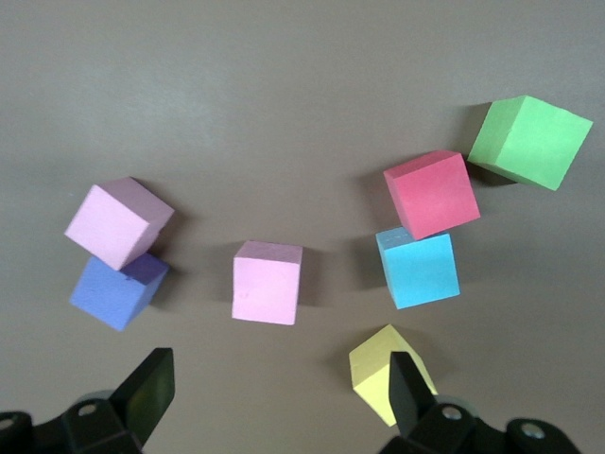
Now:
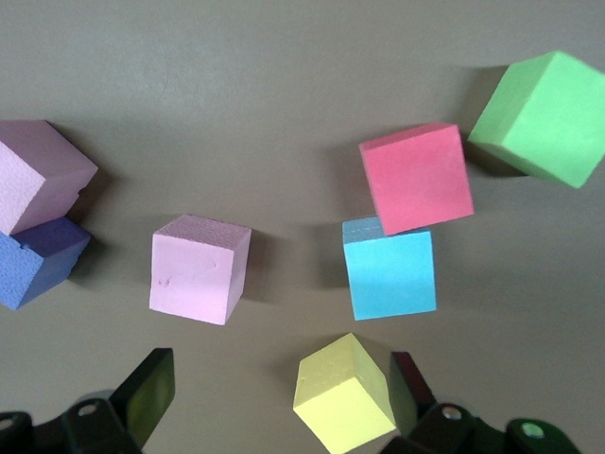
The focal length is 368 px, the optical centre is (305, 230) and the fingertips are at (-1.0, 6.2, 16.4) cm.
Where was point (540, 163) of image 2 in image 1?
[525, 174]
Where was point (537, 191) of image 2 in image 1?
[526, 194]
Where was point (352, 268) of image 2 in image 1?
[390, 269]
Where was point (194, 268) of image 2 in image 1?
[267, 281]
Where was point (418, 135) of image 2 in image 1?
[432, 163]
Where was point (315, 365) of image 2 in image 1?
[364, 353]
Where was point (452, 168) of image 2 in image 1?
[460, 185]
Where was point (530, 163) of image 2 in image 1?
[518, 175]
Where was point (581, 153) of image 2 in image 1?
[554, 165]
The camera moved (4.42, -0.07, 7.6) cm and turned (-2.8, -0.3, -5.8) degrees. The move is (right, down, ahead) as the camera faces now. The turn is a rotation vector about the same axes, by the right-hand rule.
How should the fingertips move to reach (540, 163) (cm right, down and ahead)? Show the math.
Match in image 1: (525, 174)
Lens distortion: small, but the parallax is too slight for a reliable depth
Depth by eye: about 22.7 cm
Right of the camera: about 14.7 cm
Down from the camera: about -4.2 cm
Offset = (right, down, depth) - fingertips = (14.7, -4.2, 22.7) - (-1.0, 6.2, 16.4) = (15.7, -10.4, 6.3) cm
Would the fingertips close on that exact spot? no
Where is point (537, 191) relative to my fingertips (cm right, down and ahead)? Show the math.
Match in image 1: (526, 194)
Lens distortion: small
With the camera's turn undone = (526, 194) rotated by (2.8, 0.3, 5.8) degrees = (533, 198)
Shift in y = 198 - 191 = 7 px, too small to triangulate
Depth by eye: about 29.0 cm
Right of the camera: about 18.5 cm
Down from the camera: about -3.1 cm
Offset = (right, down, depth) - fingertips = (18.5, -3.1, 29.0) - (-1.0, 6.2, 16.4) = (19.5, -9.3, 12.6) cm
Would the fingertips close on that exact spot? no
